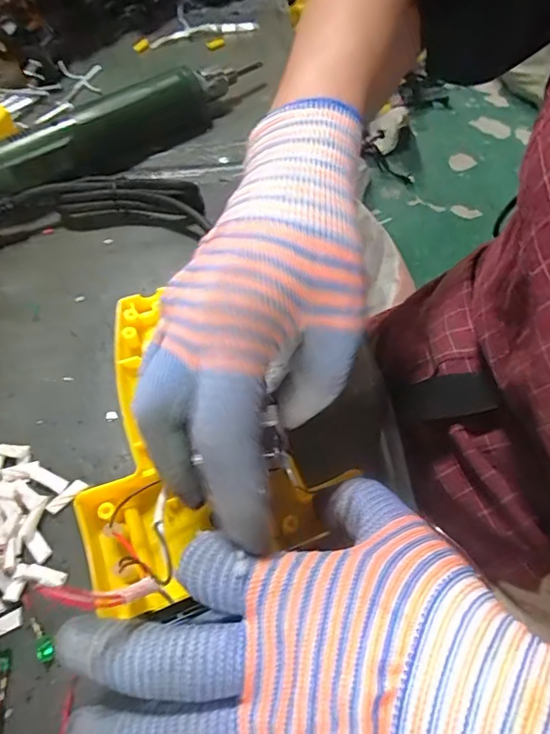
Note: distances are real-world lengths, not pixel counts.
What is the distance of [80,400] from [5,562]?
3.53 inches

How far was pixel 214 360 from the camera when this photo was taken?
0.529 ft

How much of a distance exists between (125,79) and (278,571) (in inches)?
19.46

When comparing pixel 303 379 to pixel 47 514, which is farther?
pixel 47 514

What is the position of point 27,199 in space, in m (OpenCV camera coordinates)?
(-0.174, -0.118, 0.340)

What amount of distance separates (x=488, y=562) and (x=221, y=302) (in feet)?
0.815

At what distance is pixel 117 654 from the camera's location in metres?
0.164

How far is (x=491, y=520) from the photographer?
10.91 inches

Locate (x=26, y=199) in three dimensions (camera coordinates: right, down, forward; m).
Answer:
(-0.175, -0.118, 0.341)

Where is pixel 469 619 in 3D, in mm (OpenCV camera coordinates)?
(62, 80, 151)

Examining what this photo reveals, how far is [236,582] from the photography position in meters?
0.168

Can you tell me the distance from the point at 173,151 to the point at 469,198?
1.396 metres

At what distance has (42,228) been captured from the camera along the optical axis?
0.355 m

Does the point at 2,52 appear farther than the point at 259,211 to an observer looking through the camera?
Yes

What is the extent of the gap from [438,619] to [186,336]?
126 millimetres

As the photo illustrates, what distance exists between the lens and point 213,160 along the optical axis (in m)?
0.390

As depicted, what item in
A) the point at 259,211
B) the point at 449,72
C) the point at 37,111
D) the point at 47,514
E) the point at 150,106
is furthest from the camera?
the point at 37,111

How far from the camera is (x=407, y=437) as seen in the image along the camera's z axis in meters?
0.297

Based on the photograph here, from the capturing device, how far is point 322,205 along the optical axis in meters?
0.179

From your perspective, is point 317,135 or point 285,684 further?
point 317,135

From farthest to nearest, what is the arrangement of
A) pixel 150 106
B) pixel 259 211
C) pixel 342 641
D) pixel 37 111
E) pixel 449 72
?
pixel 37 111 > pixel 150 106 > pixel 449 72 > pixel 259 211 > pixel 342 641

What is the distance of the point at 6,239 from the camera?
0.350 meters

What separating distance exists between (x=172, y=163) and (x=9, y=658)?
343mm
